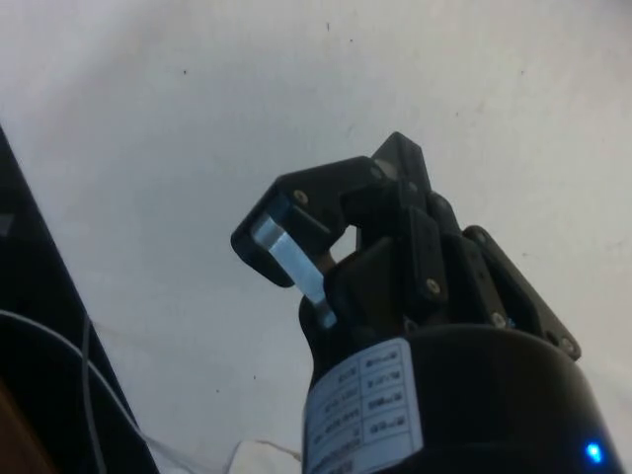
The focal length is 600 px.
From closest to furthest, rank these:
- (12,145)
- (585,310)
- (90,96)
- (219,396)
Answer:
(90,96) → (12,145) → (585,310) → (219,396)

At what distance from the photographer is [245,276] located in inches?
23.31

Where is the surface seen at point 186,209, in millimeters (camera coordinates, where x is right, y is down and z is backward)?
(-120, -34, -546)

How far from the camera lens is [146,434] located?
2.609ft

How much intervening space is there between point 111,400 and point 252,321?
26.0 cm

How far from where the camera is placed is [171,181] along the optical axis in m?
0.527

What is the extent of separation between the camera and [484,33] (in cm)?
41.8

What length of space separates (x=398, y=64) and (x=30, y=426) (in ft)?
2.550

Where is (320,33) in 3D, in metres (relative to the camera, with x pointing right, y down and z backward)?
(0.002, -0.153, -0.430)

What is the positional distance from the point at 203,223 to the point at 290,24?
0.671 feet

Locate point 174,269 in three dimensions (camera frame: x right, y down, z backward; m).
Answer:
(-0.143, 0.021, -0.596)

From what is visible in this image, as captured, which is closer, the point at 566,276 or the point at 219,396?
the point at 566,276

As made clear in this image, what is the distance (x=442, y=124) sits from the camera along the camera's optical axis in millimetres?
466

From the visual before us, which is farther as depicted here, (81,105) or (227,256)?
(227,256)

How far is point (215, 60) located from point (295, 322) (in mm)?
285

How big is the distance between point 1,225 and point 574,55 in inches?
21.10

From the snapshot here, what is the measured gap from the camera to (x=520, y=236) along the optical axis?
52.5cm

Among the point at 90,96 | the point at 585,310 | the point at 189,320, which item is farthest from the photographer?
the point at 189,320

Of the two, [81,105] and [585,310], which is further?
[585,310]

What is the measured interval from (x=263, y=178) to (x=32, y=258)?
0.952 ft

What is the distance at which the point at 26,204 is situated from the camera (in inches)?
22.42

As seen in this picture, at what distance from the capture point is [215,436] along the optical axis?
0.781m

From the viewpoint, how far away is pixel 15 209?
0.580m
